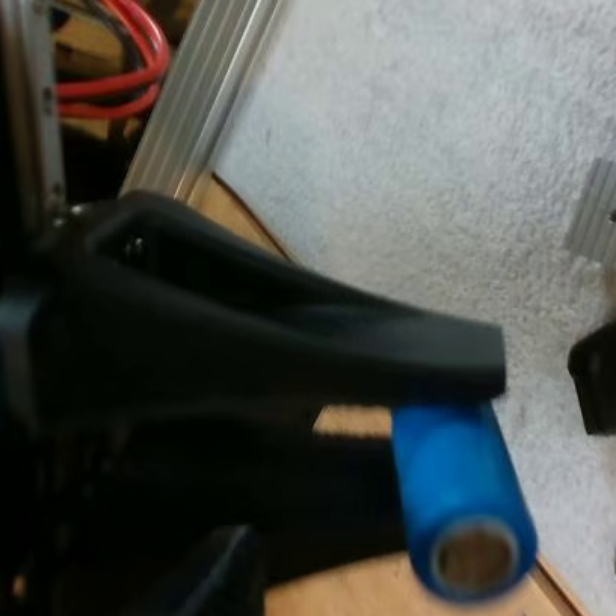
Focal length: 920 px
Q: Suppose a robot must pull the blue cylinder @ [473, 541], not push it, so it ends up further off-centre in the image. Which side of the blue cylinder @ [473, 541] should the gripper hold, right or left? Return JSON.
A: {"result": "right"}
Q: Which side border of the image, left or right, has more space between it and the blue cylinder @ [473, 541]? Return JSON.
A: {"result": "left"}
